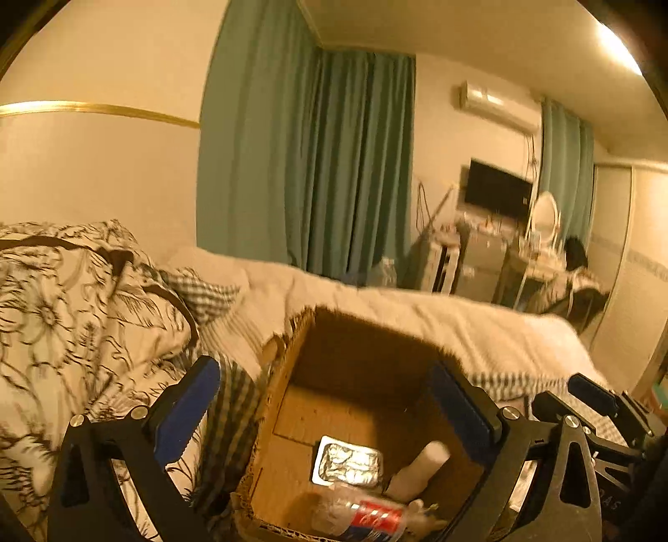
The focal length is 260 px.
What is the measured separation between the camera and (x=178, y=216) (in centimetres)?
72.2

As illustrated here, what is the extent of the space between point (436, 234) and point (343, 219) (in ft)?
2.82

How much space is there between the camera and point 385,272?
1.87m

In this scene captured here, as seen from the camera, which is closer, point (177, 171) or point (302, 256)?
point (177, 171)

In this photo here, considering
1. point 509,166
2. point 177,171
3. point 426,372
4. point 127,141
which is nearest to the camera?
point 426,372

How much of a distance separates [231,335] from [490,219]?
2.39 meters

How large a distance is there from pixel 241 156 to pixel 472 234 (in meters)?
1.73

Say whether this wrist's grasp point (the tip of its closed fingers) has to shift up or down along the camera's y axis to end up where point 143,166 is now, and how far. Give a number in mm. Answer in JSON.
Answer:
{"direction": "up", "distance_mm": 356}

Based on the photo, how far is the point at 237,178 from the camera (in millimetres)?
1097

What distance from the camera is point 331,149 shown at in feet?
7.01

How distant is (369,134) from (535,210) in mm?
1764

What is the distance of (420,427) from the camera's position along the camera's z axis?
1.056ft

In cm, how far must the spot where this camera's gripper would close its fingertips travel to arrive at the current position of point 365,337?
20.8

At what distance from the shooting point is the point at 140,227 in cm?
56.2

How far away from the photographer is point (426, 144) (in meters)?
1.92

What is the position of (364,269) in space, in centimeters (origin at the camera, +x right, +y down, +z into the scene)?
(39.5, -15.5, 244.9)

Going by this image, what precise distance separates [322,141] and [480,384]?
2.28m

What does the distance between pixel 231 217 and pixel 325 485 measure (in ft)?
3.74

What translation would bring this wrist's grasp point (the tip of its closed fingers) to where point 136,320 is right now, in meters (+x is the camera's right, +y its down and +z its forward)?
(-0.190, 0.001, 0.079)

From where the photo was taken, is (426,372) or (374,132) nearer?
(426,372)

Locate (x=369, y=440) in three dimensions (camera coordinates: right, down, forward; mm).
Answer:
(66, 221, 317)

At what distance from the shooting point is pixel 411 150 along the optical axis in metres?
1.95

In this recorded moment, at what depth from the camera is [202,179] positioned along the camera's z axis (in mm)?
818

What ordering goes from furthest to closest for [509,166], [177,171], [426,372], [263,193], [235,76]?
[509,166] > [263,193] > [235,76] > [177,171] > [426,372]

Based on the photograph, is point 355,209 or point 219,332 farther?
point 355,209

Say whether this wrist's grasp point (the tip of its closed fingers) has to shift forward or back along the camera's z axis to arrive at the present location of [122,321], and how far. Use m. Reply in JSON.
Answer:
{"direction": "forward", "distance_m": 0.064}

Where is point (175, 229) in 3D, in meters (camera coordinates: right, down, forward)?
(-0.479, -0.181, 0.723)
